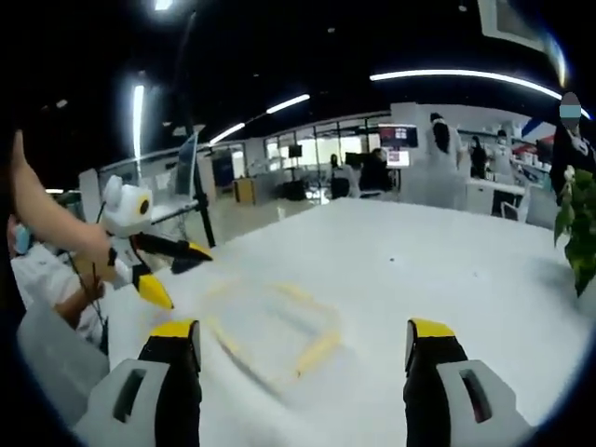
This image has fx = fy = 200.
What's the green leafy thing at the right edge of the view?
It's a plant, only partly in view.
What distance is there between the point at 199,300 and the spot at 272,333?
0.185 meters
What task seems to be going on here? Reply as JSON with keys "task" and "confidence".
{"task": "handling or positioning a clear, yellow-edged item on a white table with grippers", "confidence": "low"}
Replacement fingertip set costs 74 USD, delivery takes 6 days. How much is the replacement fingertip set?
The replacement fingertip set costs 74 USD.
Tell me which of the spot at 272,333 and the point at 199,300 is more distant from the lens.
the point at 199,300
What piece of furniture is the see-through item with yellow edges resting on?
the white table
